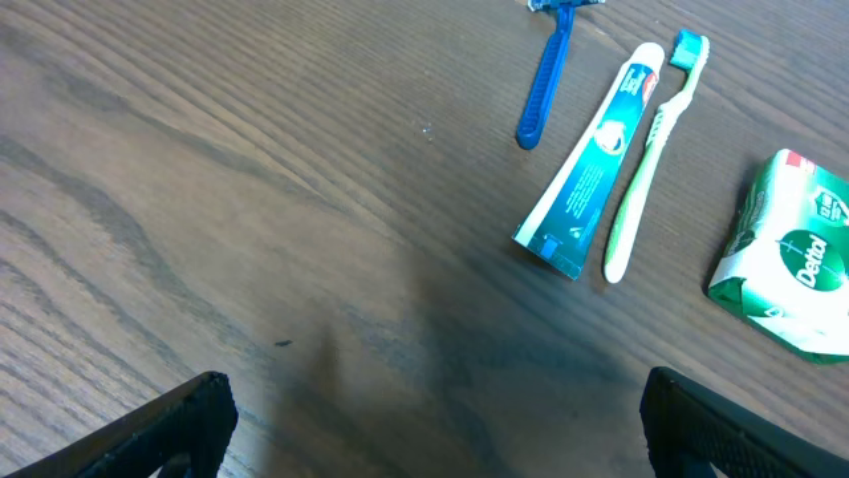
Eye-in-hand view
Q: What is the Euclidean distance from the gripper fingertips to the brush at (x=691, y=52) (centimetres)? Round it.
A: 27
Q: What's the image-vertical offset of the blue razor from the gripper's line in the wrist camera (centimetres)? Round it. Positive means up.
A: 4
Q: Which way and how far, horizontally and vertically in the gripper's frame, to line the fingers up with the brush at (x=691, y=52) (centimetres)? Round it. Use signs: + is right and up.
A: [16, 6]
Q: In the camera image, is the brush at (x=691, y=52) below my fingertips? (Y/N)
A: N.
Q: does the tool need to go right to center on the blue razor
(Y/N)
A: Y.
